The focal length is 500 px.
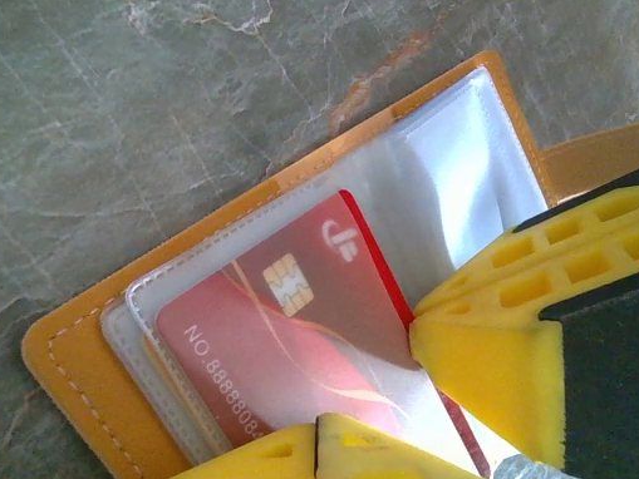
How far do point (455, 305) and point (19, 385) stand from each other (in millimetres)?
85

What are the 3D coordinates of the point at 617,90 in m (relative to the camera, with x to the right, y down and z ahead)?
(0.146, -0.073, 0.244)

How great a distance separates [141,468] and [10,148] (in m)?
0.057

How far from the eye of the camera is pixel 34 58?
0.085 metres

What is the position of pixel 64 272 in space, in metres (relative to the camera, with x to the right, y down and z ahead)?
(-0.043, 0.006, 0.083)

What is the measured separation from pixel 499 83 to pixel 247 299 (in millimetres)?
123

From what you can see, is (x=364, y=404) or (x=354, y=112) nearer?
(x=364, y=404)

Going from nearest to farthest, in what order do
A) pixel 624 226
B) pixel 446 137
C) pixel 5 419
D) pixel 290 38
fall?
pixel 5 419 → pixel 624 226 → pixel 290 38 → pixel 446 137

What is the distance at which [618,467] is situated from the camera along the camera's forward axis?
0.296ft

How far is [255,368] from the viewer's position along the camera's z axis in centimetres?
9.0

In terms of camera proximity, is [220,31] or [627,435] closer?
[627,435]

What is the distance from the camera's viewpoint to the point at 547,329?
8.5 cm

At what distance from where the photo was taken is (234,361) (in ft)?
0.288

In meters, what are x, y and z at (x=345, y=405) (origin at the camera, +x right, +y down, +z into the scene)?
(0.006, 0.035, 0.101)

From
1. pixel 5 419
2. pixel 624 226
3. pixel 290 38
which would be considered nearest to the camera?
pixel 5 419

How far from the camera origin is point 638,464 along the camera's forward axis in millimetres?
89

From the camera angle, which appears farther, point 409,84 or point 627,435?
point 409,84

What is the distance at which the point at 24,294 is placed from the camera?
0.258ft

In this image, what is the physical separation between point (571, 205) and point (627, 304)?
0.160 feet

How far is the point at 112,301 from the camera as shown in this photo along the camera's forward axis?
0.081 meters

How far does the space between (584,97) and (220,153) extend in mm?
185

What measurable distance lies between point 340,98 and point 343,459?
0.291 feet

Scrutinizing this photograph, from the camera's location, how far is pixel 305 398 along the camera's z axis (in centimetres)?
9.6
